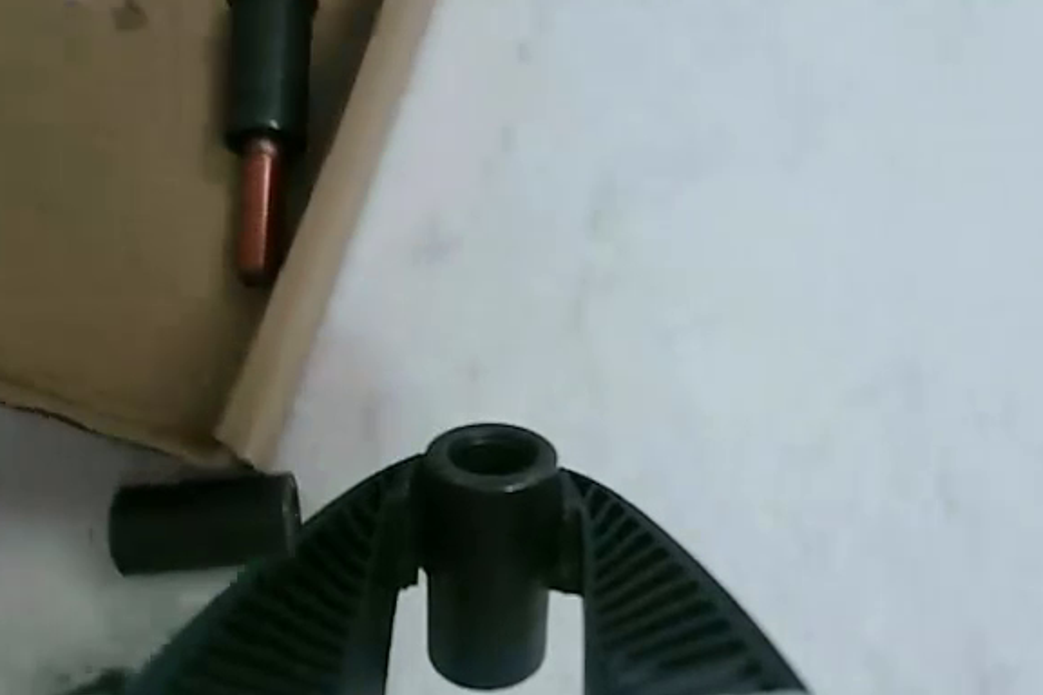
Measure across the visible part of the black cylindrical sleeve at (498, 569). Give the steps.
True size ~ 4.1 cm
Endpoints: (498, 424), (498, 688)
Size in pixels = 688 - 424 = 264 px
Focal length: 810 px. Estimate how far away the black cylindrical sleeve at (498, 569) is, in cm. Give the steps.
Depth = focal length * true size / size in pixels = 810 * 4.1 / 264 = 12.6 cm
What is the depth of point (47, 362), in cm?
17.2
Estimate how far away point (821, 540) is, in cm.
18.7
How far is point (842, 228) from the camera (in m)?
0.203
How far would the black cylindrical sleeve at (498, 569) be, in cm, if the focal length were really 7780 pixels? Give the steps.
Depth = focal length * true size / size in pixels = 7780 * 4.1 / 264 = 120.8 cm
